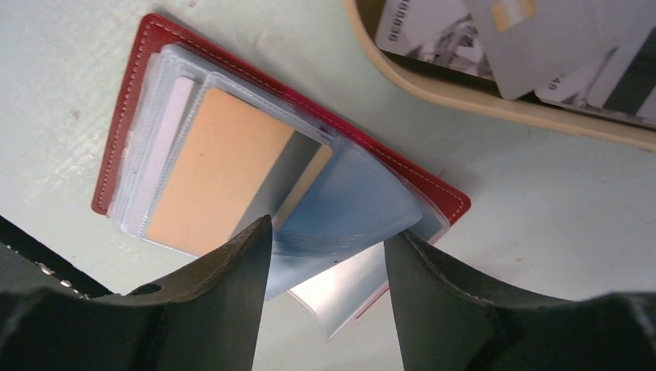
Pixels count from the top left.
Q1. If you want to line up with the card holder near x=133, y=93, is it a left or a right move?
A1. left

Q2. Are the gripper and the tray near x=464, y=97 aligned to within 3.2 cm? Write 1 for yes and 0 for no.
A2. 0

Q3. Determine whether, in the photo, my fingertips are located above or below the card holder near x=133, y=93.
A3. below

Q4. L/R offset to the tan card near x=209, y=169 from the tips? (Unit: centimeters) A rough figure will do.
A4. 5 cm to the left

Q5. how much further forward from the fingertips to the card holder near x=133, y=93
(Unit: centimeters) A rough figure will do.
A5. approximately 3 cm

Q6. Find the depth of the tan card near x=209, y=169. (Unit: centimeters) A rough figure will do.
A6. approximately 14 cm

